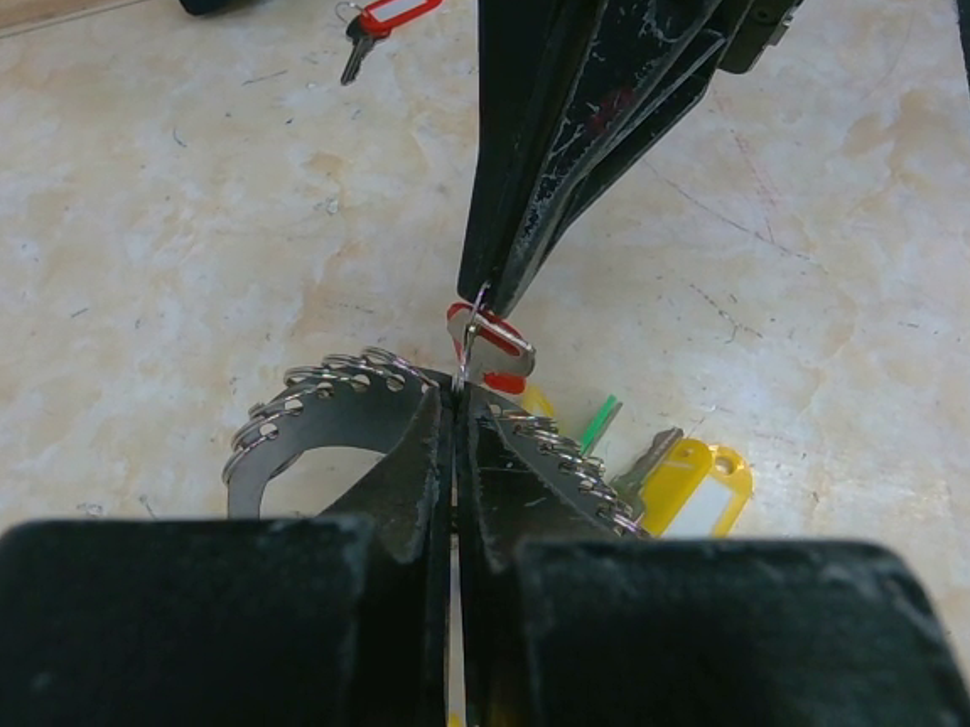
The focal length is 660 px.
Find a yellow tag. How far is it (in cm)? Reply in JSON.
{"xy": [699, 490], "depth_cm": 21.3}
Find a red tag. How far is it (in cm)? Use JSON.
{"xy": [417, 0], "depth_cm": 35.9}
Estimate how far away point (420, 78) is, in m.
0.330
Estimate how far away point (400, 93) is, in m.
0.327
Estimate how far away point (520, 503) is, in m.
0.086
